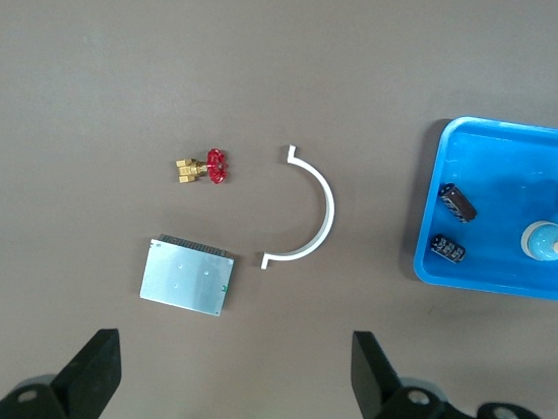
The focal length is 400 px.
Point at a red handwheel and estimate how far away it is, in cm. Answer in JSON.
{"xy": [218, 168], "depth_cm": 57.7}
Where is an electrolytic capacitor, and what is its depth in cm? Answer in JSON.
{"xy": [445, 247], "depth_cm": 61.4}
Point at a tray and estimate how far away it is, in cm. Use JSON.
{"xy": [513, 169], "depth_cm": 61.8}
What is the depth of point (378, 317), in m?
0.664
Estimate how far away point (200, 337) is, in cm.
66.8
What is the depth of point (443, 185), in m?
0.620
